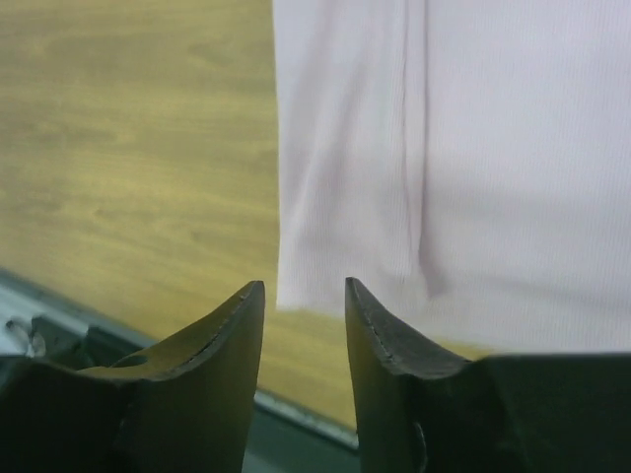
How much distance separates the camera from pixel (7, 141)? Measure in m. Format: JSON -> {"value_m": 0.415}
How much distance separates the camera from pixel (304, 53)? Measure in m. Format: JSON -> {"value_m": 0.240}
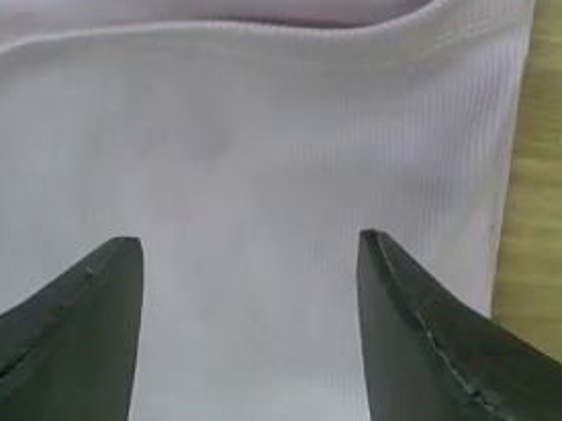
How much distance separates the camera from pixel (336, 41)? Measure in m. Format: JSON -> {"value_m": 0.191}
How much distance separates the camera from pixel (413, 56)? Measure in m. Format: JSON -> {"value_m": 0.191}
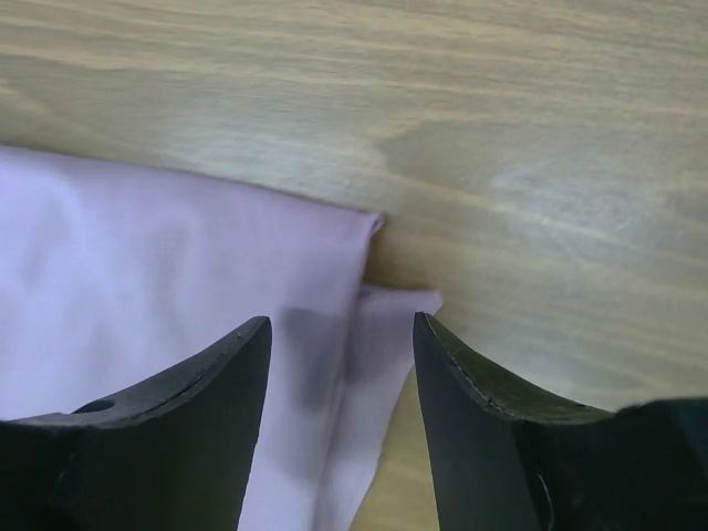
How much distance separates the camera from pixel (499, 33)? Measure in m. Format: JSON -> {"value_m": 0.156}
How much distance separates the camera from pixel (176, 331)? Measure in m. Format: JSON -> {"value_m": 0.174}
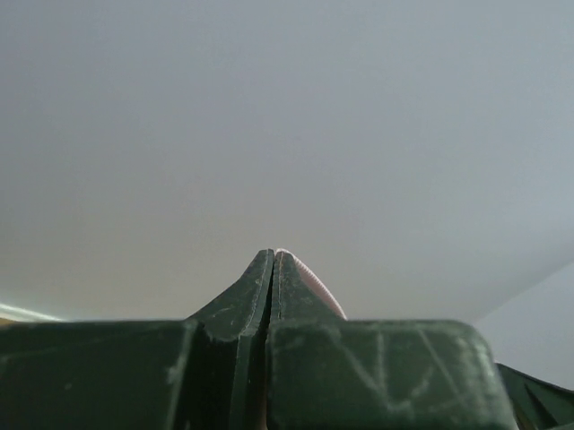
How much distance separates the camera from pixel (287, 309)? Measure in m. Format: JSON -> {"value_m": 0.084}
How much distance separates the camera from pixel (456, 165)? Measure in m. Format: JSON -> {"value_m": 0.535}
